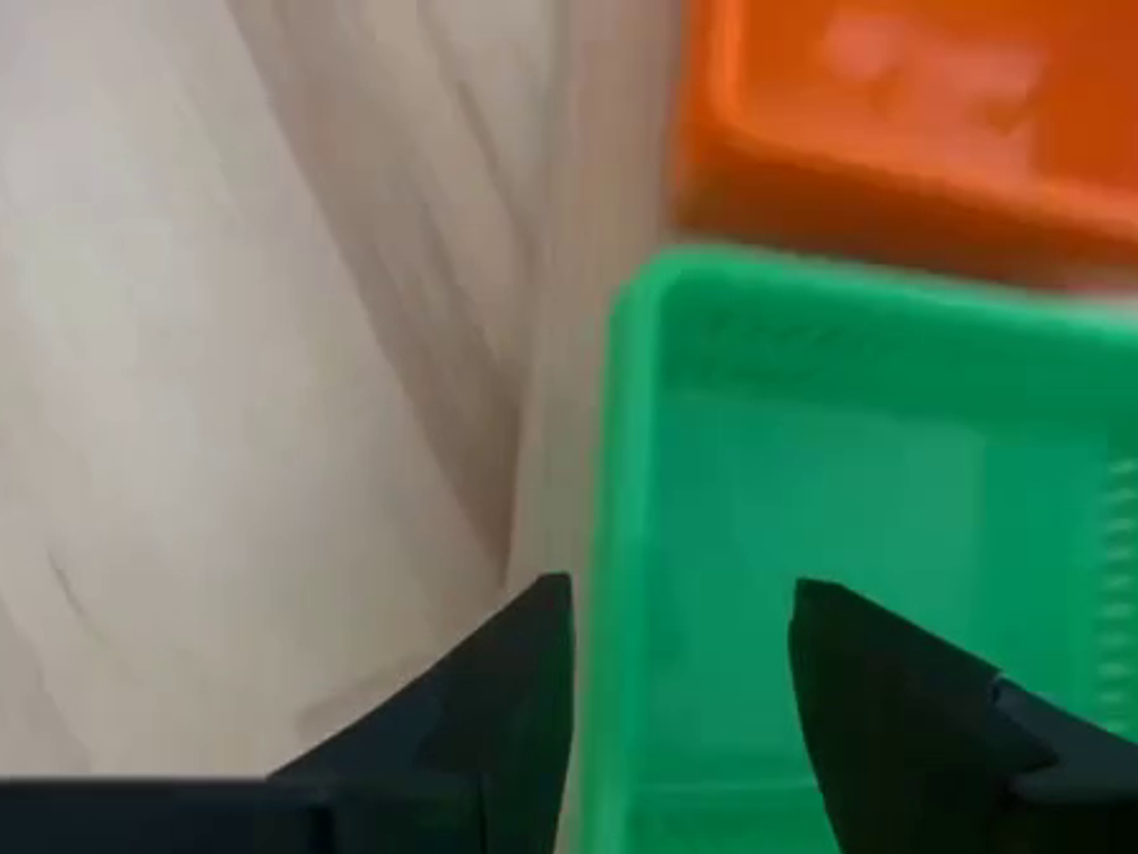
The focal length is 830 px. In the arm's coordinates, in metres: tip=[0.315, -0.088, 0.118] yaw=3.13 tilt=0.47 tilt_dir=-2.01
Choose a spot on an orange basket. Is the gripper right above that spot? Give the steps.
Orange basket: pixel (1063, 143)
Where the gripper would land: (554, 556)
Error right in the image ≈ 0.130 m
Error up in the image ≈ 0.114 m
Image right, in the arm's axes = (cos(yaw), sin(yaw)) = (cos(3.13), sin(3.13)) = (-1.000, 0.012)
Image up, in the arm's axes = (-sin(yaw), cos(yaw)) = (-0.012, -1.000)
Move = error right · image right + error up · image up = 0.130 · (-1.000, 0.012) + 0.114 · (-0.012, -1.000) = (-0.131, -0.112) m
New position = tip + move = (0.315, -0.088) + (-0.131, -0.112) = (0.184, -0.200) m
Length of the move = √((-0.131)² + (-0.112)²) = 0.172 m
Lined up (within 0.02 m)? 0.172 ≥ 0.02, so no
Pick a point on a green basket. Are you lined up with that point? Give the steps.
Green basket: pixel (1085, 481)
Where the gripper would land: (554, 556)
Error right in the image ≈ 0.129 m
Error up in the image ≈ 0.021 m
Image right, in the arm's axes = (cos(yaw), sin(yaw)) = (cos(3.13), sin(3.13)) = (-1.000, 0.012)
Image up, in the arm's axes = (-sin(yaw), cos(yaw)) = (-0.012, -1.000)
Move = error right · image right + error up · image up = 0.129 · (-1.000, 0.012) + 0.021 · (-0.012, -1.000) = (-0.129, -0.019) m
New position = tip + move = (0.315, -0.088) + (-0.129, -0.019) = (0.186, -0.107) m
Length of the move = √((-0.129)² + (-0.019)²) = 0.130 m
Lined up (within 0.02 m)? 0.130 ≥ 0.02, so no
